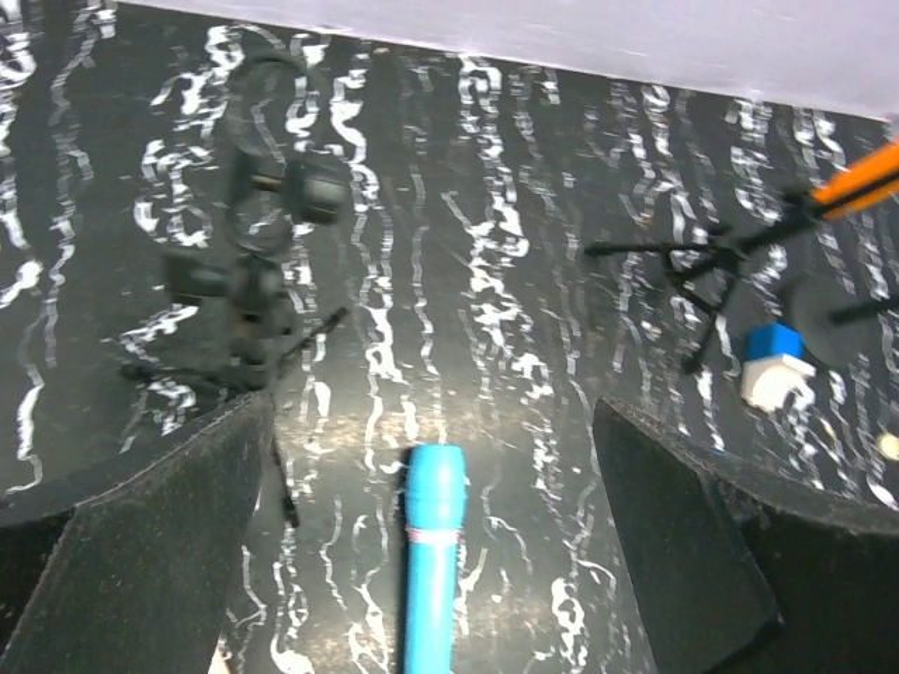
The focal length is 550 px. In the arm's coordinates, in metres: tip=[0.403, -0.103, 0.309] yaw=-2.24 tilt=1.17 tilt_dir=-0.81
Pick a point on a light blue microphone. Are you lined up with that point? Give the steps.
Light blue microphone: pixel (433, 562)
Going straight down, the gripper lands at: (318, 464)
Gap right in the image ~ 0.082 m
Gap up in the image ~ -0.069 m
Image right, in the arm's axes = (cos(yaw), sin(yaw)) = (cos(-2.24), sin(-2.24)) = (-0.620, -0.784)
Image up, in the arm's axes = (-sin(yaw), cos(yaw)) = (0.784, -0.620)
Move = gap right * image right + gap up * image up = 0.082 * (-0.620, -0.784) + (-0.069) * (0.784, -0.620) = (-0.105, -0.022) m
Target = tip + move = (0.403, -0.103) + (-0.105, -0.022) = (0.298, -0.125) m
Distance to move = sqrt((-0.105)**2 + (-0.022)**2) = 0.107 m
Lined up (within 0.02 m)? 0.107 >= 0.02, so no
